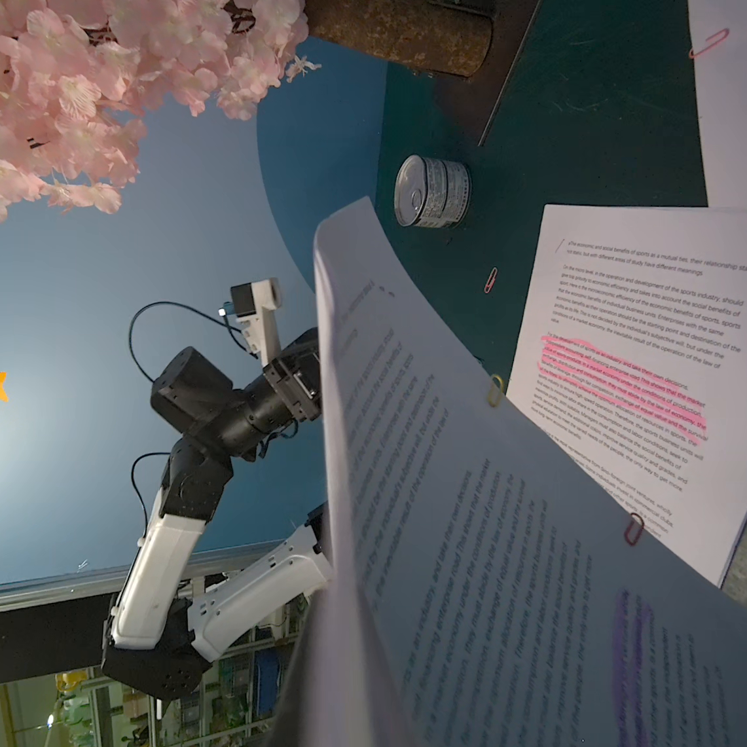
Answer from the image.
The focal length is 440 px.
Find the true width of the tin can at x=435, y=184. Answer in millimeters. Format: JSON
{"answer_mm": 90}
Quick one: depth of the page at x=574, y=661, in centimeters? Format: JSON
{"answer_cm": 12.4}
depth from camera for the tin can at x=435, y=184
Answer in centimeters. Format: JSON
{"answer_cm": 50.8}
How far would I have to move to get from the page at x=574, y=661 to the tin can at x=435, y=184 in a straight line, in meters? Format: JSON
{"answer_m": 0.475}
